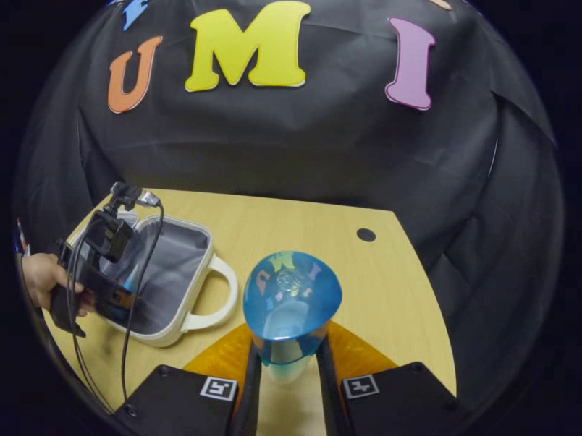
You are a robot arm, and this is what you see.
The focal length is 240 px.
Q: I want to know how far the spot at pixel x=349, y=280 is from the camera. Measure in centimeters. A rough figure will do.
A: roughly 47 cm
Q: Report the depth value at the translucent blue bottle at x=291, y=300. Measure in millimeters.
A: roughly 81 mm
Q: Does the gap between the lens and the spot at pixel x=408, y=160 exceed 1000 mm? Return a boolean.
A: false
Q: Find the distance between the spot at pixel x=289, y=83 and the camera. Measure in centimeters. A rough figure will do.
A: roughly 55 cm
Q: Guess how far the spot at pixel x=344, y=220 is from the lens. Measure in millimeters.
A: roughly 670 mm
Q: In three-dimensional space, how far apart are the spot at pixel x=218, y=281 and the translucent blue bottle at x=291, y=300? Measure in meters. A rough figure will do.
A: roughly 0.40 m
